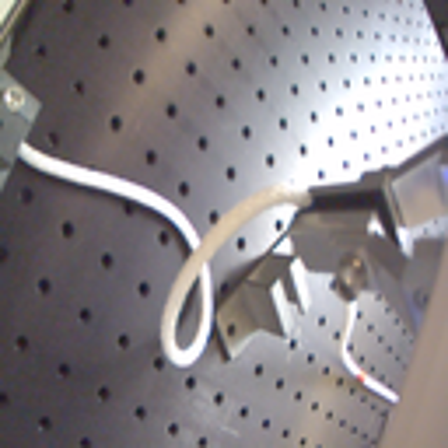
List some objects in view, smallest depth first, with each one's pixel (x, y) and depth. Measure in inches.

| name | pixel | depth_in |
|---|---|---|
| thin white wire | [106, 183] | 6.9 |
| metal bracket | [271, 299] | 8.4 |

